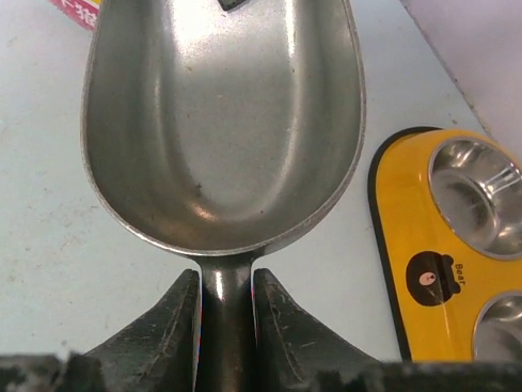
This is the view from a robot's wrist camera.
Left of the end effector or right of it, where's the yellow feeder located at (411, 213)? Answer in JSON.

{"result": "right"}

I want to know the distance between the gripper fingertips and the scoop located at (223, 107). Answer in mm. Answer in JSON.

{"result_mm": 58}

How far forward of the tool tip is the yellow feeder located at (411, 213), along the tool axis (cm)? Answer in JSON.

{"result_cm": 21.1}

